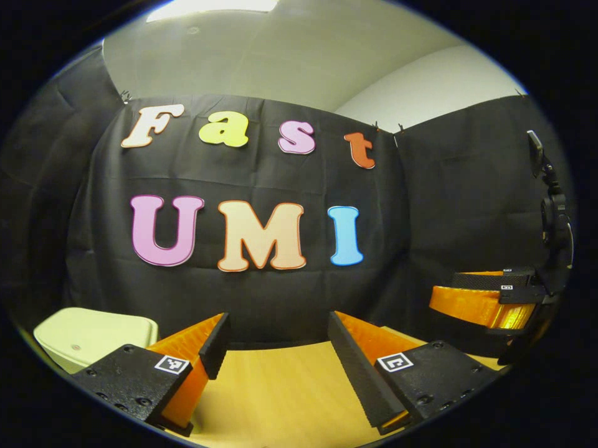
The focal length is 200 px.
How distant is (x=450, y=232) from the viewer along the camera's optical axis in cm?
73.0

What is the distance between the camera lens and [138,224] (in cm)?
52.6

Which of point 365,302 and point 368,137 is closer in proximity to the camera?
point 365,302

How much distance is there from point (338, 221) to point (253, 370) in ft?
2.231

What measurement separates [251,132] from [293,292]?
770mm

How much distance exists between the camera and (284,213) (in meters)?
0.733

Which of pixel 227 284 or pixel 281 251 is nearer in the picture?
pixel 227 284

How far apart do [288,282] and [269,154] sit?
590 mm

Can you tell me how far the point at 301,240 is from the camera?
73.5 cm

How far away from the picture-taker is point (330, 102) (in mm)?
1864

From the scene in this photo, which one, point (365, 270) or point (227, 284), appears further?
point (365, 270)

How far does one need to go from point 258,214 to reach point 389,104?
4.962 feet

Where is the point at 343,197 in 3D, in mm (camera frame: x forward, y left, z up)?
(826, -193, 129)

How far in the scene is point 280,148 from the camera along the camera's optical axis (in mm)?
793

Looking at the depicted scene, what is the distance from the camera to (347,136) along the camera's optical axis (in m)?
0.909

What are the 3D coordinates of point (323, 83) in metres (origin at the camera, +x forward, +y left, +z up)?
(1.568, -0.308, 1.683)

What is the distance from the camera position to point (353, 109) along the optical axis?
65.89 inches
